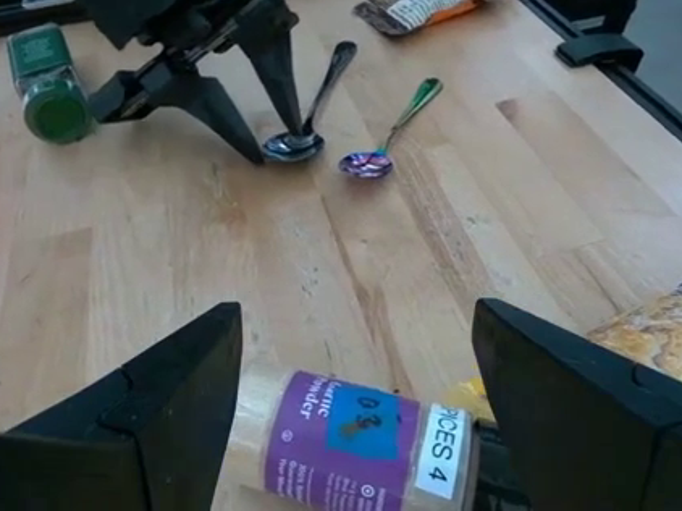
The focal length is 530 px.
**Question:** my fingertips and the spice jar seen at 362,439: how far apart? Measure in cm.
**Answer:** 8.7 centimeters

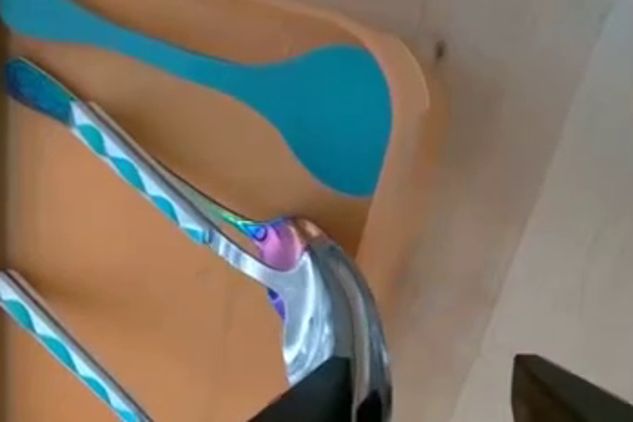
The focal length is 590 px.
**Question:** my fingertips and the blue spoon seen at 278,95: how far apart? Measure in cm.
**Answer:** 10.9 centimeters

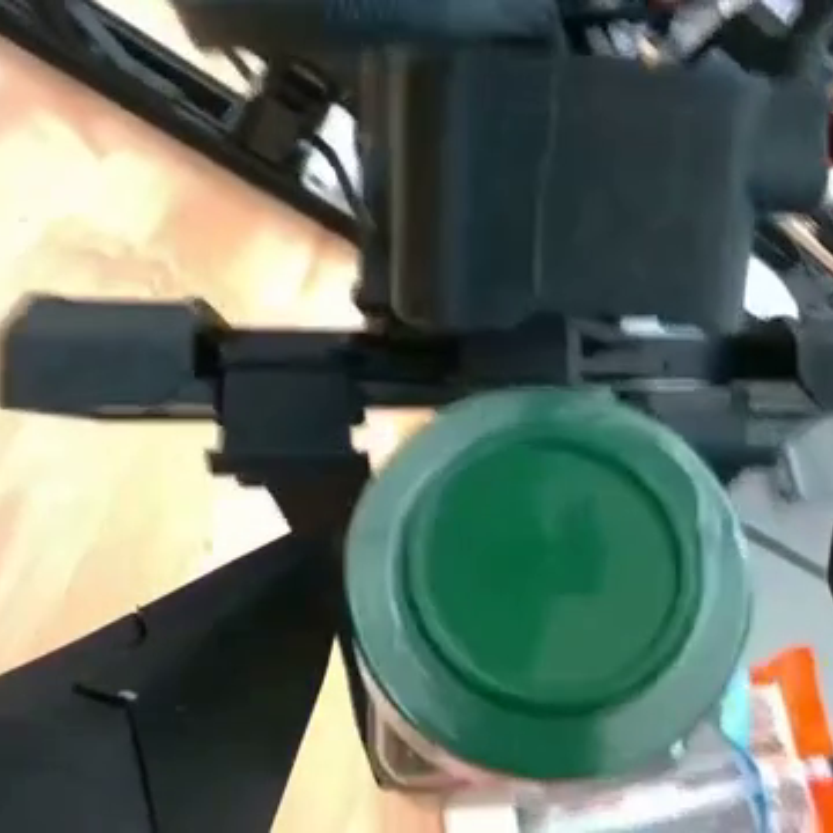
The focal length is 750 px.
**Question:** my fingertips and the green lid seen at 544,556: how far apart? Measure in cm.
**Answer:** 3.0 centimeters

